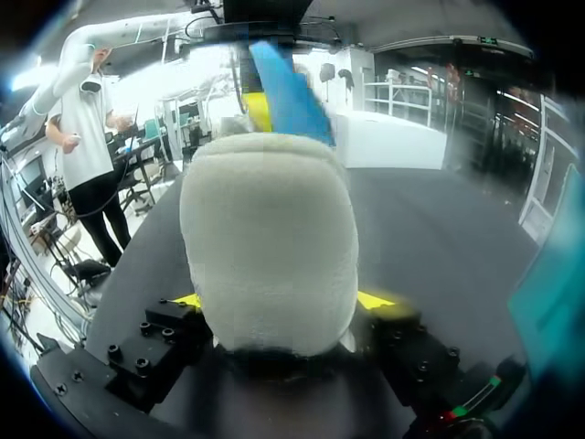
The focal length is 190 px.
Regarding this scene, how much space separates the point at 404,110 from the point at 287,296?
4.45m

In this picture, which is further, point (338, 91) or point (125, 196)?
point (338, 91)

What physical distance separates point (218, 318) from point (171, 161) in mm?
2201

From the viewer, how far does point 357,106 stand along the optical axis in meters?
3.97

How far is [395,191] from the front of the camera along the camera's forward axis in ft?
0.90

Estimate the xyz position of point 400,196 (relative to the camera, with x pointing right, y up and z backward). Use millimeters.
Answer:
(177, 38, -261)

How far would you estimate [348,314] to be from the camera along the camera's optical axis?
72 millimetres

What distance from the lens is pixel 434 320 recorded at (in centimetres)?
10.2

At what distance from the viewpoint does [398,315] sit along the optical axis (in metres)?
0.07

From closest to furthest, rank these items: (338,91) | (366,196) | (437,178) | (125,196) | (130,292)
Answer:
(130,292)
(366,196)
(437,178)
(125,196)
(338,91)

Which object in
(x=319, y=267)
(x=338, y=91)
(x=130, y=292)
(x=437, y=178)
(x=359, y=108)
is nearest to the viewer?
(x=319, y=267)

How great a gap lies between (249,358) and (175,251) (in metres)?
0.16

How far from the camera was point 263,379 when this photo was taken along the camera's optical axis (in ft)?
0.24

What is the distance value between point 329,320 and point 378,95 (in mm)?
5382

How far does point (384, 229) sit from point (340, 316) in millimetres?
160

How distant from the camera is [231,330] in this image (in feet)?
0.22

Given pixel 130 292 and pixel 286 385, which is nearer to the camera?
pixel 286 385

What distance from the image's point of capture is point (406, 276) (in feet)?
0.47

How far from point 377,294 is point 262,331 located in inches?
4.22

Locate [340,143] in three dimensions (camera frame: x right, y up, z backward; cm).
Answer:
(11.3, 16.2, -37.1)

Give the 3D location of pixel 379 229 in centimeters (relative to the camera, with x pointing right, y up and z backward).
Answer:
(10.5, -1.0, -20.0)

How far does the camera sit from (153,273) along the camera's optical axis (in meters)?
0.16
